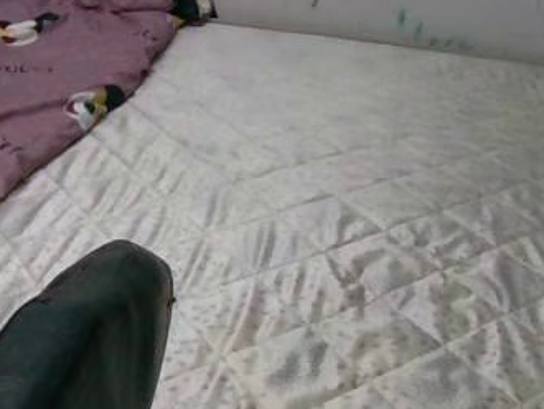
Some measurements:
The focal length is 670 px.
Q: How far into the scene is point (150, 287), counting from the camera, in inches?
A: In this image, the depth of point (150, 287) is roughly 3.6 in.
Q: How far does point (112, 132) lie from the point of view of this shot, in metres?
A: From where the picture was taken, point (112, 132) is about 1.021 m away.
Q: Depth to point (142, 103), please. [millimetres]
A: Point (142, 103) appears at a camera distance of 1118 mm.
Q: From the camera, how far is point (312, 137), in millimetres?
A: From the lens, point (312, 137) is about 1031 mm away.
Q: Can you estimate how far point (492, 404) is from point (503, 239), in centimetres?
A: A string stretched from point (503, 239) to point (492, 404) would measure 28.5 cm.
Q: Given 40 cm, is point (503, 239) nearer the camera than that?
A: no
